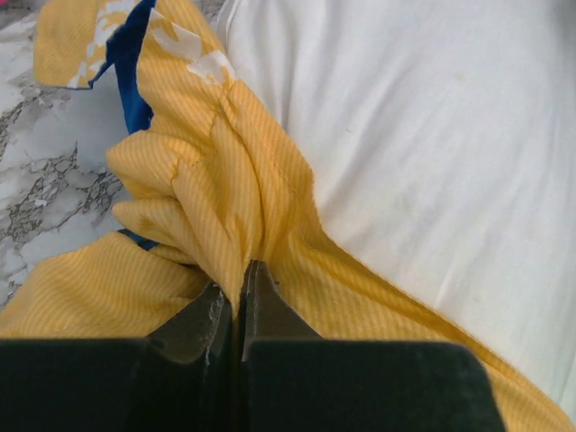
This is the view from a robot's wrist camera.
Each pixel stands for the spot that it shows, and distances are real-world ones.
The distance of the point at [437, 403] from the point at [29, 143] is about 365 millimeters.
Comparing how far the point at [386, 25] and the point at [259, 216] are from the camera, the farther is the point at [386, 25].
When the point at [224, 121] and the point at [437, 403] are compared by distance to the camera, the closer is the point at [437, 403].
Checking the point at [94, 100] against the point at [188, 392], the farther from the camera turns out to be the point at [94, 100].
